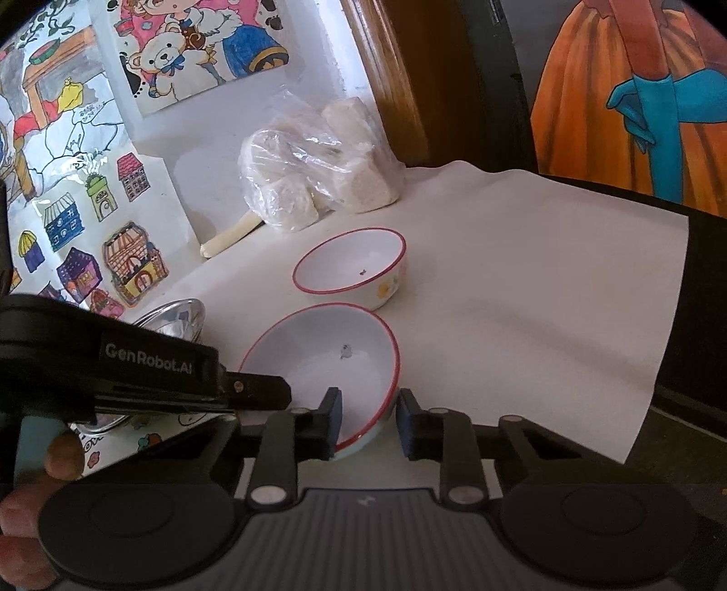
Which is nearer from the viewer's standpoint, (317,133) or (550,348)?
(550,348)

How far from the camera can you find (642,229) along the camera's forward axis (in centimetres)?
22.1

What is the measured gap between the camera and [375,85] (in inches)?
17.70

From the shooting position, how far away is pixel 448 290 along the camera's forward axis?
0.239 m

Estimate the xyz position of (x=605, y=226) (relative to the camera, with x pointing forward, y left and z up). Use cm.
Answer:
(24.1, -21.6, 8.1)

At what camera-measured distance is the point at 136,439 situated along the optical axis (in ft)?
0.681

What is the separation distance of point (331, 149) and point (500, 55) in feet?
1.377

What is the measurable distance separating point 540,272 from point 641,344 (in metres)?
0.097

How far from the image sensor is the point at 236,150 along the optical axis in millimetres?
425

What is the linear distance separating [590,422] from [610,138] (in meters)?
0.554

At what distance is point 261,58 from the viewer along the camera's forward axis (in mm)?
388

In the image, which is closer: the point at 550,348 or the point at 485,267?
the point at 550,348

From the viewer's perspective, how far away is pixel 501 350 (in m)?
0.180

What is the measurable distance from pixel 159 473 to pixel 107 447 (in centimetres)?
24.7

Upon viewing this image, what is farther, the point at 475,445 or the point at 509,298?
the point at 509,298

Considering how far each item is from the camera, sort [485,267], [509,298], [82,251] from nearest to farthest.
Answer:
1. [509,298]
2. [485,267]
3. [82,251]

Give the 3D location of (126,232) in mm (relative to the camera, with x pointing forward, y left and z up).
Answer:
(356, 323, 111)

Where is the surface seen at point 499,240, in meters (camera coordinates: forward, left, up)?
(0.271, -0.114, 0.065)

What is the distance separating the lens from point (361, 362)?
0.168m

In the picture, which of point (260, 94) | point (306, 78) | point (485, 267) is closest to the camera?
point (485, 267)

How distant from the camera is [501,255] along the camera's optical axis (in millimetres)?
253

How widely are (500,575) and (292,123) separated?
1.381 feet

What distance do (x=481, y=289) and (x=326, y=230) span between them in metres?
0.230
